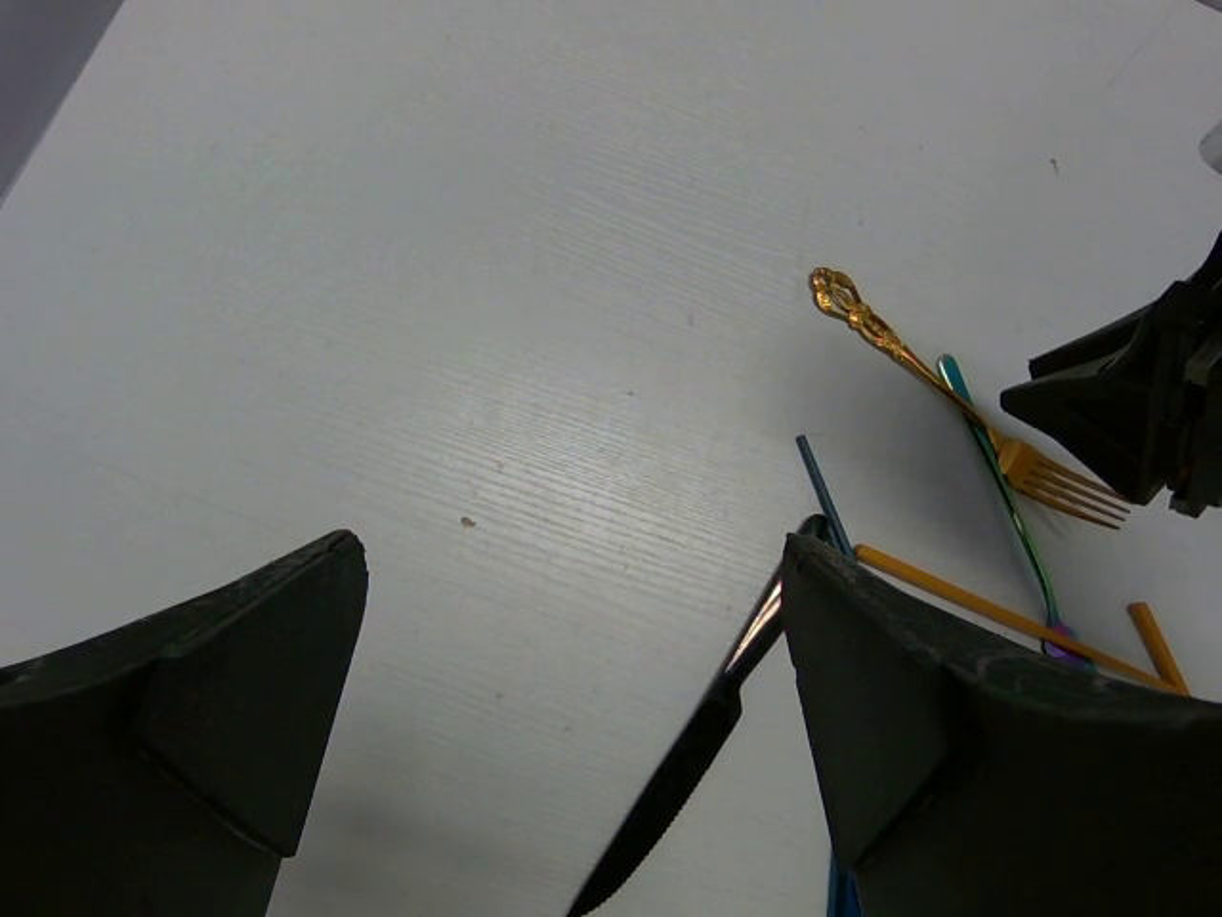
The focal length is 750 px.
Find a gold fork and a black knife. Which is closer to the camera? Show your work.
Gold fork: pixel (1033, 472), depth ≈ 40.0 cm
Black knife: pixel (697, 746), depth ≈ 34.5 cm
Comparison: 34.5 < 40.0
Answer: black knife
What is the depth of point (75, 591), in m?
0.32
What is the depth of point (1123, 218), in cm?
44.9
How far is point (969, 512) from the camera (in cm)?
39.3
